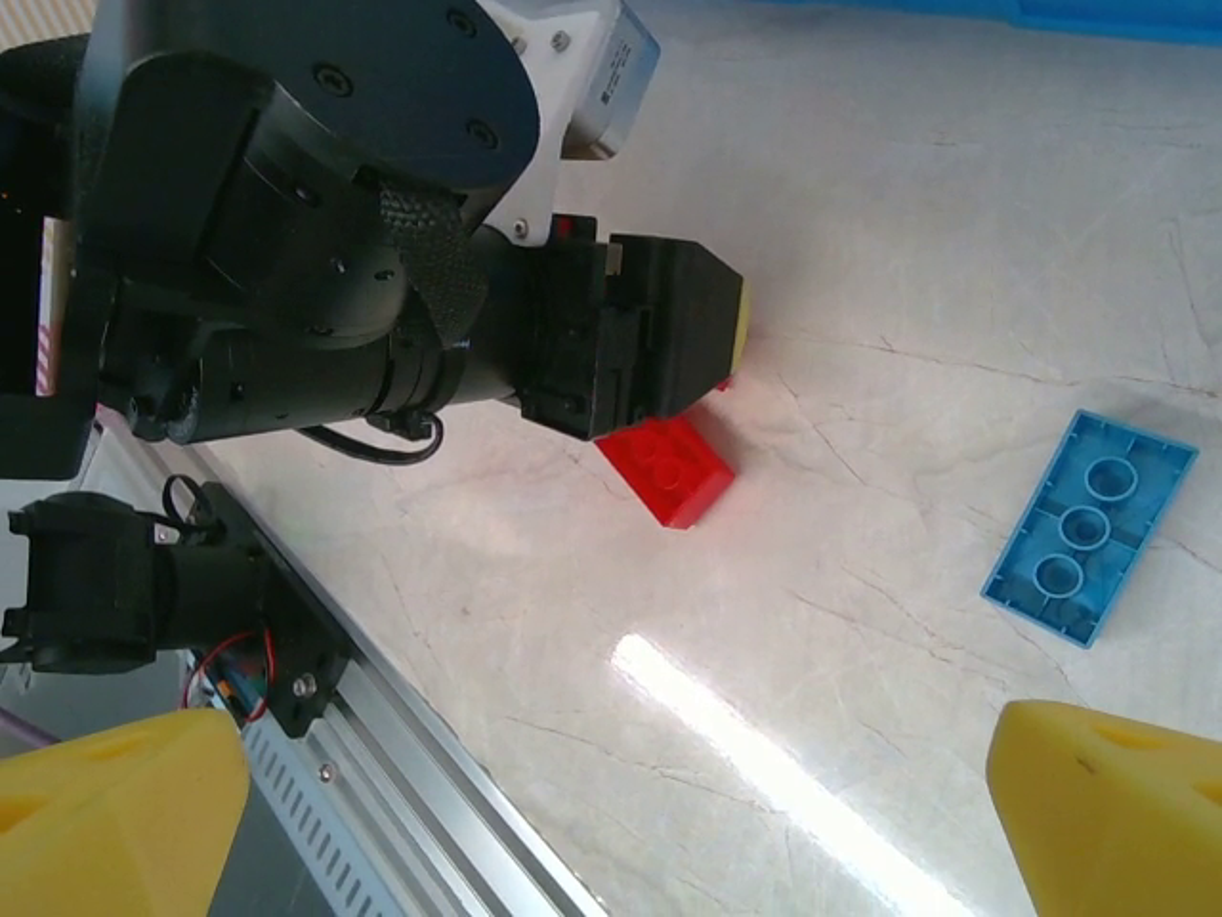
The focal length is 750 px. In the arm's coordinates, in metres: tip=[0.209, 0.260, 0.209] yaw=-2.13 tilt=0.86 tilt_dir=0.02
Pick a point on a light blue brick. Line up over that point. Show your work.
Light blue brick: at (1089, 526)
Where the gripper would land: (924, 670)
Gap right in the image ≈ 0.054 m
Gap up in the image ≈ 0.042 m
Image right, in the arm's axes = (cos(yaw), sin(yaw)) = (cos(-2.13), sin(-2.13)) = (-0.531, -0.848)
Image up, in the arm's axes = (-sin(yaw), cos(yaw)) = (0.848, -0.531)
Move = gap right * image right + gap up * image up = 0.054 * (-0.531, -0.848) + 0.042 * (0.848, -0.531) = (0.007, -0.068) m
Goal = tip + move = (0.209, 0.260) + (0.007, -0.068) = (0.216, 0.192) m
Length of the move = sqrt(0.007^2 + (-0.068)^2) = 0.068 m
Already lined up (within 0.02 m)? 0.068 >= 0.02, so no
